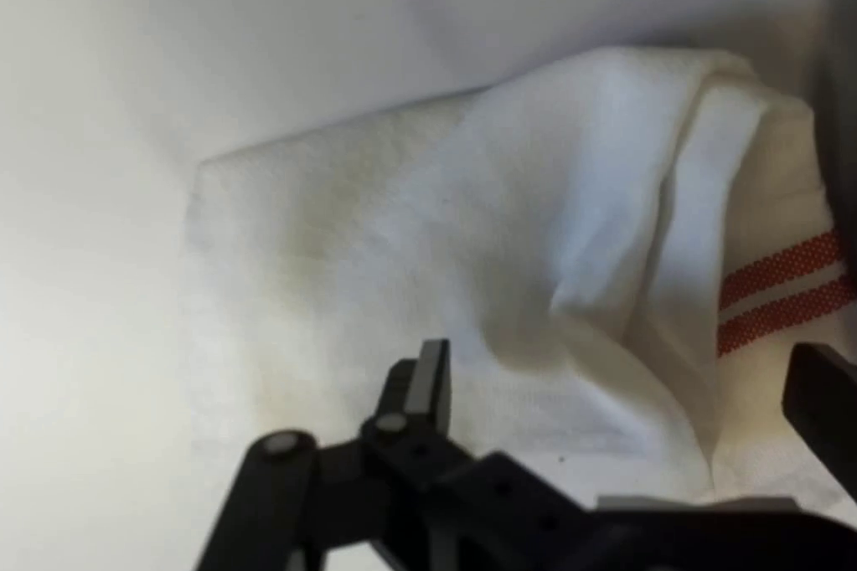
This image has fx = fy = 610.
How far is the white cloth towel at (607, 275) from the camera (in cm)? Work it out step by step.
True size ≈ 19.2 cm
Opposite edges: (188, 269), (844, 279)
Size in the image = √((844 − 188)² + (279 − 269)²) = 656 px
Distance = focal length × true size / size in the image = 610 × 19.2 / 656 = 17.9 cm
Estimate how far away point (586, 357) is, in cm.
15.7
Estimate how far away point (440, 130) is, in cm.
17.3
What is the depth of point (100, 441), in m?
0.199
